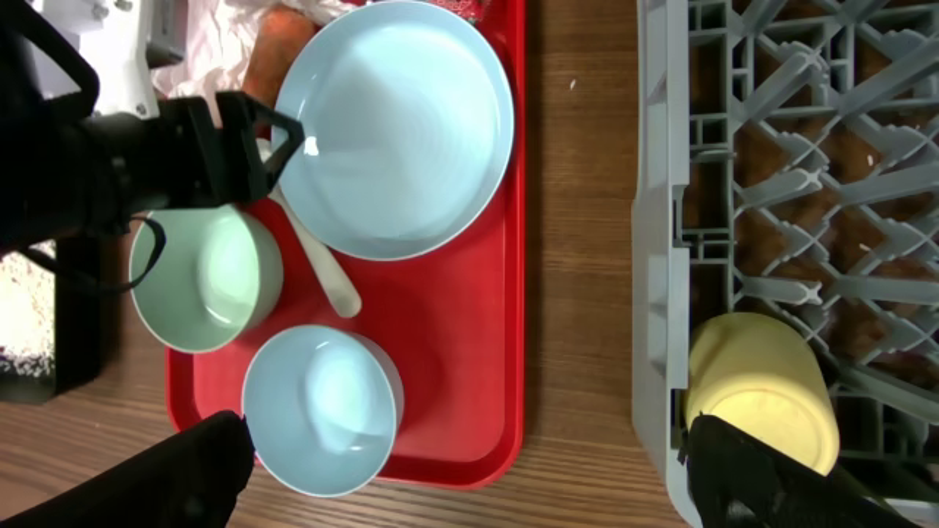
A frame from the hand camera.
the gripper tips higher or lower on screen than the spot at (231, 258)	lower
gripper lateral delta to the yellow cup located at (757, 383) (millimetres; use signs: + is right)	126
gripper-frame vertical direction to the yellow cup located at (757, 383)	down
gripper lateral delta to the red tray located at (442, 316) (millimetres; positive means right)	-18
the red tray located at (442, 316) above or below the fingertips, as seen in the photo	above
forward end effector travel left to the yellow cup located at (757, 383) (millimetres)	93
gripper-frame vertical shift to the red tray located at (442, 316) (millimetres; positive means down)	110
